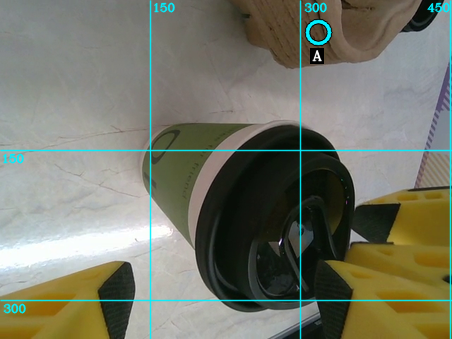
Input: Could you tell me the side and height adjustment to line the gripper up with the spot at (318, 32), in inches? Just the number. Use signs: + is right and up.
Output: [+2.1, +2.9]
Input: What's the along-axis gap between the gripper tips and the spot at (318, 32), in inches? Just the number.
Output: 4.2
